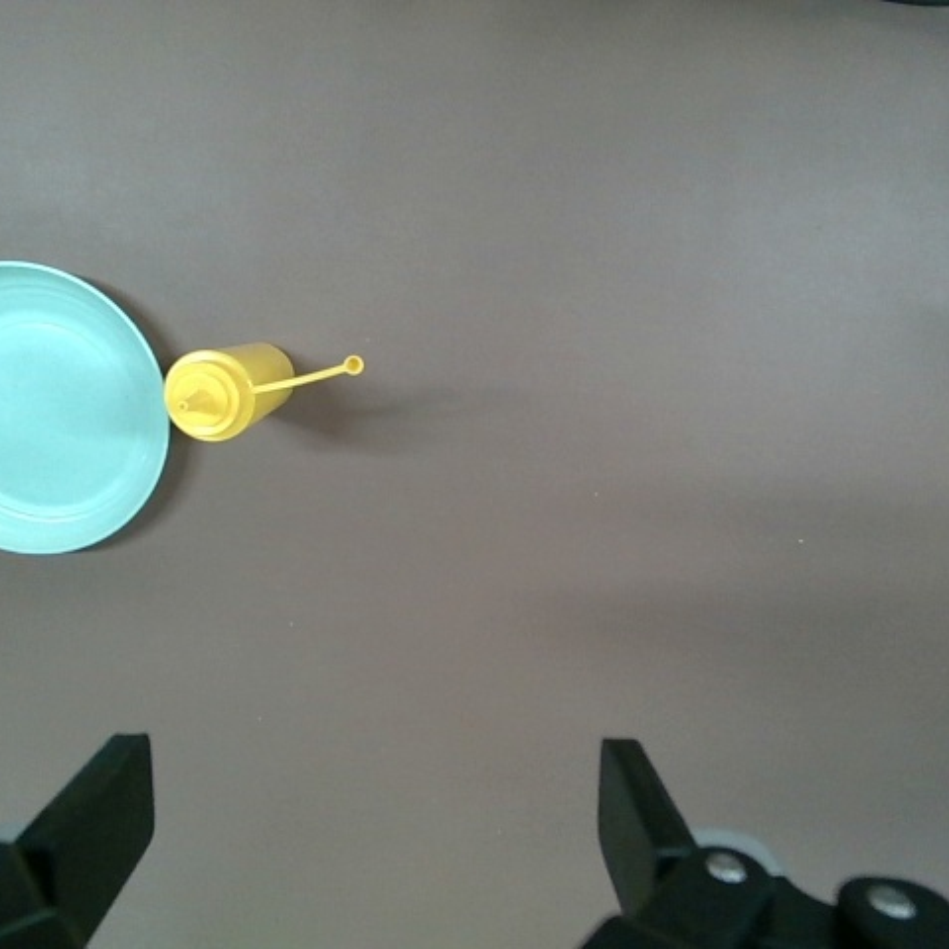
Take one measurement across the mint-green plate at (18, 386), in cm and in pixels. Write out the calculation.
Real size ≈ 19.9 cm
Edge pixels: (21, 263), (21, 552)
Size in the image = 552 - 263 = 289 px
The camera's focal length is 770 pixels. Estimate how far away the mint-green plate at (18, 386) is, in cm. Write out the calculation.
Depth = focal length · real size / size in the image = 770 · 19.9 / 289 = 53.0 cm
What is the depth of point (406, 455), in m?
0.544
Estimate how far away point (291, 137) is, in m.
0.500
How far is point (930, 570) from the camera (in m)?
0.558
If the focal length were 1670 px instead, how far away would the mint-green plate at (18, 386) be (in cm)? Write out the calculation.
Depth = focal length · real size / size in the image = 1670 · 19.9 / 289 = 115.0 cm
